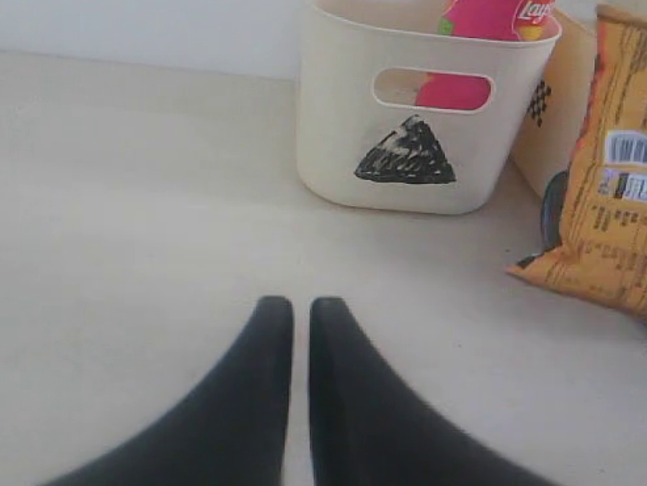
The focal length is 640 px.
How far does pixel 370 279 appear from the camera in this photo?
41.0 centimetres

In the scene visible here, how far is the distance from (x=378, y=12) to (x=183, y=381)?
0.410 meters

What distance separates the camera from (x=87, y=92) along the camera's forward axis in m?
0.562

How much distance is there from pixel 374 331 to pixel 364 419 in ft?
0.995

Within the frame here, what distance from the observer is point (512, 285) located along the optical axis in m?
0.423

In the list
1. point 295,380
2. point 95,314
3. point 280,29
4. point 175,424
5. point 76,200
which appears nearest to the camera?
point 175,424

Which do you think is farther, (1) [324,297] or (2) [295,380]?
(1) [324,297]

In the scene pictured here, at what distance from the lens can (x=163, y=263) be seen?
39.8 centimetres

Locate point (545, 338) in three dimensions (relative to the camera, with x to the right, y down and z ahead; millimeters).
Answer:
(130, 55, 388)

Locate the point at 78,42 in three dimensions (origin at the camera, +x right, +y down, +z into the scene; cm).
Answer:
(-23.6, -19.2, 60.8)

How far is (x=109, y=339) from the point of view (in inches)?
13.61

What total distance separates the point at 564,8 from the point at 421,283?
373 millimetres

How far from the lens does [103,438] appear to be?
0.989ft

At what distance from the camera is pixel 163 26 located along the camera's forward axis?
1.979ft

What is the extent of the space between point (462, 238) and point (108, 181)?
255 mm

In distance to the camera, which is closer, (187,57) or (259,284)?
(259,284)

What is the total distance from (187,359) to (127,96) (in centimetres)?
31.3

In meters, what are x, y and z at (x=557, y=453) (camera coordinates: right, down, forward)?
(0.113, 0.101, 0.326)

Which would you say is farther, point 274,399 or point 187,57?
point 187,57

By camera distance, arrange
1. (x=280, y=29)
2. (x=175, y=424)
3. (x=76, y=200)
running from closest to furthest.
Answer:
(x=175, y=424), (x=76, y=200), (x=280, y=29)

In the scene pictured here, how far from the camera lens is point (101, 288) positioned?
14.73 inches

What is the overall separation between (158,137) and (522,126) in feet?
0.977

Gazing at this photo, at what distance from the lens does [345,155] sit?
44.4 cm
